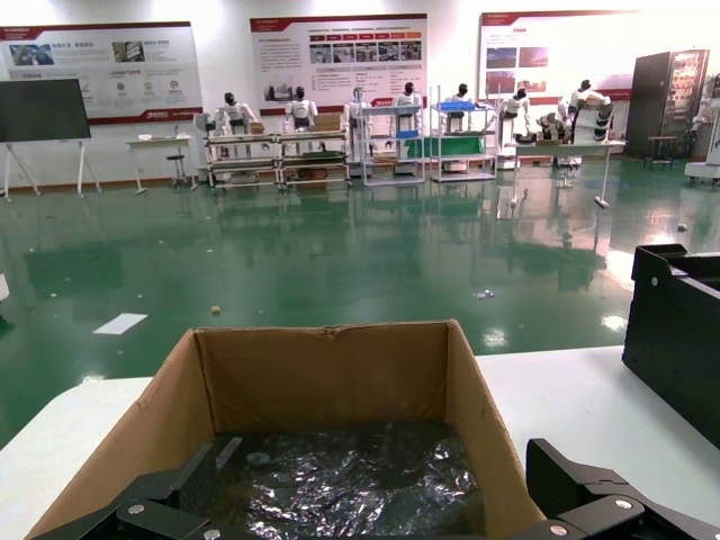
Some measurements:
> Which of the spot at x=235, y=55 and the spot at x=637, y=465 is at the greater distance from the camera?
spot at x=235, y=55
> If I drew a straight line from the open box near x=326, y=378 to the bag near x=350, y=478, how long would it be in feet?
0.3
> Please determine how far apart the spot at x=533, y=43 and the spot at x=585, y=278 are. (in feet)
16.2
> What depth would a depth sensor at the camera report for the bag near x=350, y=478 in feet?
1.3
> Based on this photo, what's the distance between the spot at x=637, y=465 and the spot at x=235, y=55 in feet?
22.7
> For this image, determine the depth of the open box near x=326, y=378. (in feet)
1.3
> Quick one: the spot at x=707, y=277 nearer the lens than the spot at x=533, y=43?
yes
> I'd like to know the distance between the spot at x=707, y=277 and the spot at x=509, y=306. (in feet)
6.8
